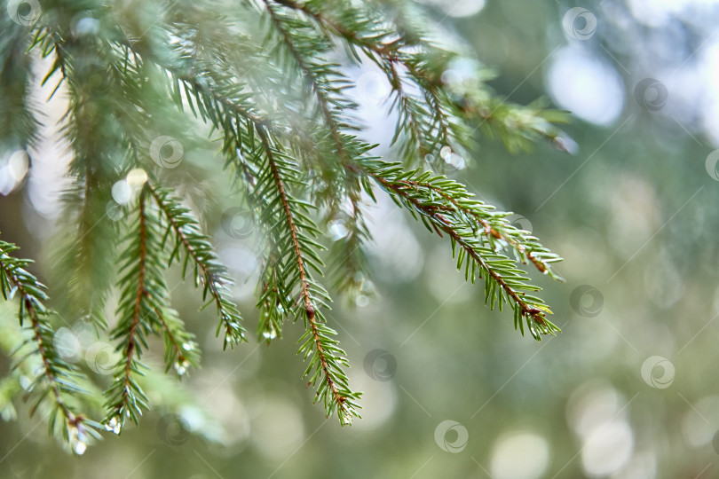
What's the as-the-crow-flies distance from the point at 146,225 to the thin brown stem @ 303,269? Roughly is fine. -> about 8 centimeters
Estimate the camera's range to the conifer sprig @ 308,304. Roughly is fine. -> about 26 centimeters
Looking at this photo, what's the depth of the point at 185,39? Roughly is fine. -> about 29 centimeters
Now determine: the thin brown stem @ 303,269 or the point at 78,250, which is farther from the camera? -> the point at 78,250
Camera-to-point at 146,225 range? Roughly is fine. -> about 28 centimeters
